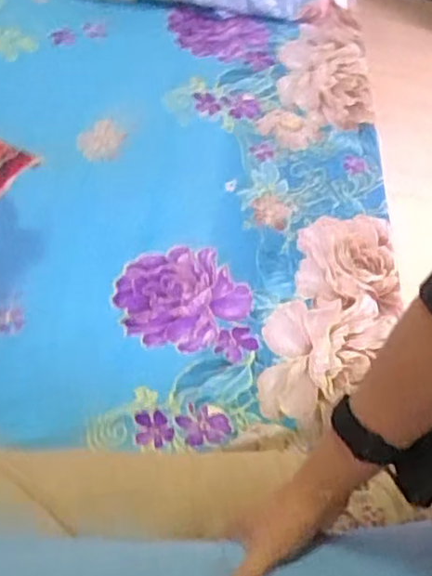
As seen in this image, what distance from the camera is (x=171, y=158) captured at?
1119 millimetres

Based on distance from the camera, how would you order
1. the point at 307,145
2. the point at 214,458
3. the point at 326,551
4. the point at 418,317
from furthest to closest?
the point at 307,145, the point at 214,458, the point at 326,551, the point at 418,317

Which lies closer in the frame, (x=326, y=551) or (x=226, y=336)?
(x=326, y=551)

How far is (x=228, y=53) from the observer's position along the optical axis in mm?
1286

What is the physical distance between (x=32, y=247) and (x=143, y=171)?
0.231 metres

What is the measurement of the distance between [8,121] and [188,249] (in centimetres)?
33.2

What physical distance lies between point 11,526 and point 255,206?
64.3cm

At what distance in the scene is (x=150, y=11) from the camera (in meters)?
1.269

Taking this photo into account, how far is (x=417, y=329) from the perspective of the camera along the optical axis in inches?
19.83

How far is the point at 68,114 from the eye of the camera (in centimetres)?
109.7

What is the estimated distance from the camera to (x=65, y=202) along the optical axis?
3.308ft

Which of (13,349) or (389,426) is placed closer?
(389,426)

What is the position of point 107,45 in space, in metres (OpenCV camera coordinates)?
(-0.187, -0.421, 1.224)

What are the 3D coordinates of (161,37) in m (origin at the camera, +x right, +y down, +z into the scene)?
(-0.097, -0.448, 1.262)

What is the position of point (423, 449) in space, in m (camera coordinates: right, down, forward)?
(0.162, 0.126, 0.548)

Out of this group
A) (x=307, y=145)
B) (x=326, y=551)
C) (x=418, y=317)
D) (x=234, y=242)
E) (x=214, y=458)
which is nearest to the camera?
(x=418, y=317)

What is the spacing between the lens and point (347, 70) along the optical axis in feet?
4.322

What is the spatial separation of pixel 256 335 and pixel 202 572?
423 millimetres

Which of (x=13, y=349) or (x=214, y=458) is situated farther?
(x=13, y=349)

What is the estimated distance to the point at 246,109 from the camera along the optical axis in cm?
121.6

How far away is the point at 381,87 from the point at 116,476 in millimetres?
1559

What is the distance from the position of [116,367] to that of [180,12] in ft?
2.359

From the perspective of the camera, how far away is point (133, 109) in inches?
44.91
